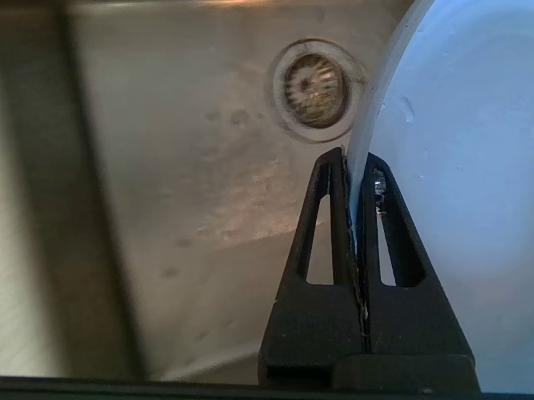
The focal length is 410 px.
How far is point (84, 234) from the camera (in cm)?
28.2
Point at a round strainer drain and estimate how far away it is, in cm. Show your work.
Location: (318, 75)
Edge pixels: (299, 137), (330, 44)
Size in pixels = √((330 − 299)² + (137 − 44)²) = 98 px
Real size ≈ 11.8 cm
Depth = focal length × real size / size in pixels = 410 × 11.8 / 98 = 49.4 cm
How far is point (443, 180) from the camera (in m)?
0.165
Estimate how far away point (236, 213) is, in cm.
44.2
